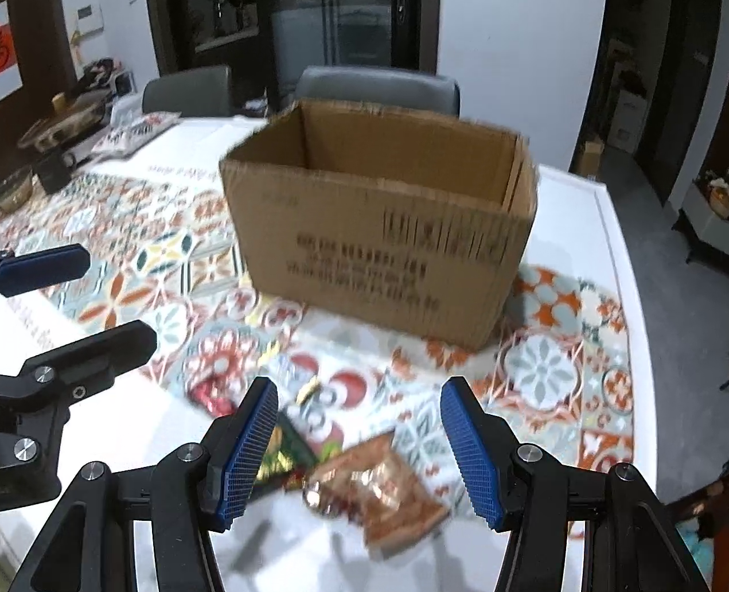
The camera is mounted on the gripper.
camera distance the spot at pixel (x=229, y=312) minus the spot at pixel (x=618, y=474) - 28 centimeters
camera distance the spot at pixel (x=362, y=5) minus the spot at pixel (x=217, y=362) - 80 centimeters
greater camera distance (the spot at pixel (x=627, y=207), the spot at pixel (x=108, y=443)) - The spot at pixel (x=627, y=207)
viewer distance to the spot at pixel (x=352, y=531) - 21 centimeters
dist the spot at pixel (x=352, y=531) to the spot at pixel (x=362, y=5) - 163 centimeters
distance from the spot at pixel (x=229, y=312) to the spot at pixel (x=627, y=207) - 250 centimeters
